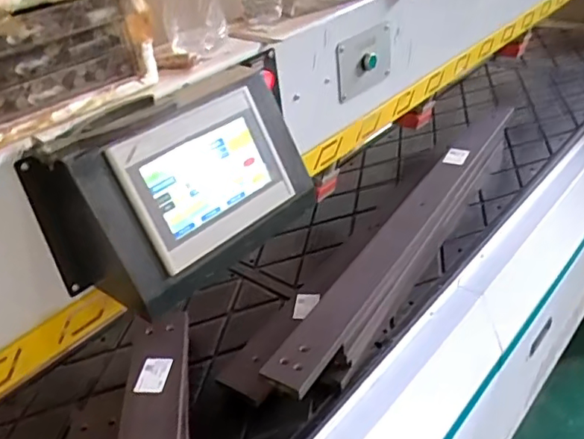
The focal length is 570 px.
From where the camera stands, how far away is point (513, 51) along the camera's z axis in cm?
177.9

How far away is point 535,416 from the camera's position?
5.373ft

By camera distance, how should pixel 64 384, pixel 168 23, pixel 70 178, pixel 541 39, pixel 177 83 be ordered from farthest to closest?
pixel 541 39, pixel 64 384, pixel 168 23, pixel 177 83, pixel 70 178

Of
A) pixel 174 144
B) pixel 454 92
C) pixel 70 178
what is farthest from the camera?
pixel 454 92

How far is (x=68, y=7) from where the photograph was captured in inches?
22.91

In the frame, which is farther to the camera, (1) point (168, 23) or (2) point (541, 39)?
(2) point (541, 39)

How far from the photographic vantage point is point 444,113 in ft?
5.384

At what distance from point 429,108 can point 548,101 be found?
1.291 feet

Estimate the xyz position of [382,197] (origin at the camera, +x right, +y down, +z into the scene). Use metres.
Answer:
(0.199, -0.049, 1.253)

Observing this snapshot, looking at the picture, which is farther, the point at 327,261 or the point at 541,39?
the point at 541,39

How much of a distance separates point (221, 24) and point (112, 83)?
20.5cm

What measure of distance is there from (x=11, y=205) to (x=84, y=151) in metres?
0.099

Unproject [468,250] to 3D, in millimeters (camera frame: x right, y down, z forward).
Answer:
(343, 60, 1103)

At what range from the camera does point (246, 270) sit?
108.8 centimetres

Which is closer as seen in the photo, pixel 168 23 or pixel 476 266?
pixel 168 23

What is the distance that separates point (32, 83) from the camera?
0.597m

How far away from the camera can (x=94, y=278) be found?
652 millimetres

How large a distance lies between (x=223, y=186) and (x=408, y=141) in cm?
87.6

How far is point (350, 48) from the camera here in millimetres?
923

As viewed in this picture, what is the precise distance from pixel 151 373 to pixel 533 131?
1.174 metres

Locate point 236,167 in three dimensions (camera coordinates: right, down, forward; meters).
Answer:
(-0.066, -0.062, 0.676)

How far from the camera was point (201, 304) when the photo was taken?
1.016 m

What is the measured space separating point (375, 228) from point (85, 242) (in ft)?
2.123
